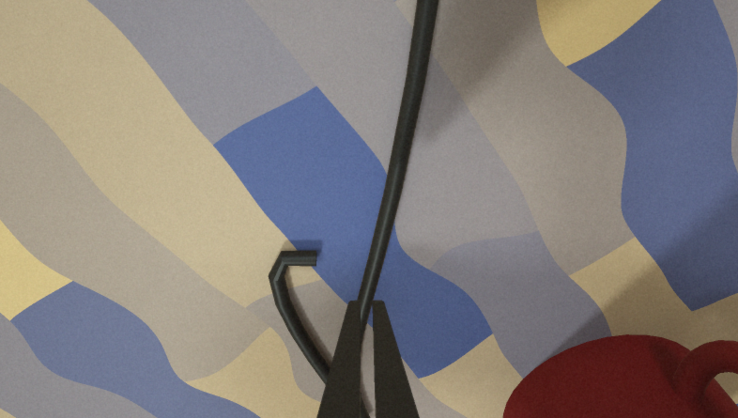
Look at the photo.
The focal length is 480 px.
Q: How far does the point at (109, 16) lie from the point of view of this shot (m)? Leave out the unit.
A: 0.125
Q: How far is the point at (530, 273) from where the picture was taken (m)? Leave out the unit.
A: 0.175
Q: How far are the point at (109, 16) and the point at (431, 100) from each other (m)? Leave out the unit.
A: 0.089
